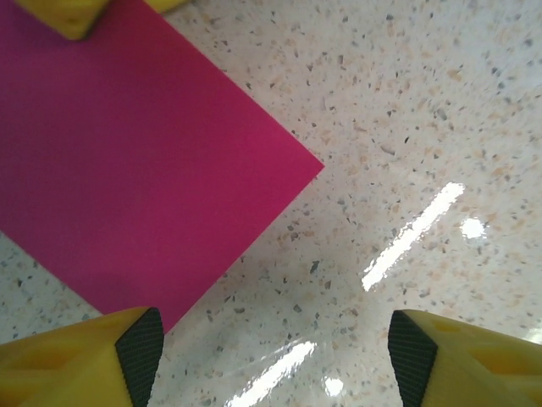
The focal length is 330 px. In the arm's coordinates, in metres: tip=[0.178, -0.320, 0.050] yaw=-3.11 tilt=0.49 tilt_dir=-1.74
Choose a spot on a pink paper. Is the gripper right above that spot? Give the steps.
Pink paper: at (146, 171)
Spot straight below the gripper: (266, 291)
Gap right in the picture: about -0.040 m
Gap up in the picture: about 0.044 m
Picture right, in the arm's axes = (cos(yaw), sin(yaw)) = (cos(-3.11), sin(-3.11)) = (-1.000, -0.032)
Picture up, in the arm's axes = (-sin(yaw), cos(yaw)) = (0.032, -1.000)
Move = gap right * picture right + gap up * picture up = -0.040 * (-1.000, -0.032) + 0.044 * (0.032, -1.000) = (0.041, -0.043) m
Goal = tip + move = (0.178, -0.320) + (0.041, -0.043) = (0.219, -0.363) m
Distance to move = sqrt(0.041^2 + (-0.043)^2) = 0.059 m
Lined up (within 0.02 m)? 0.059 >= 0.02, so no
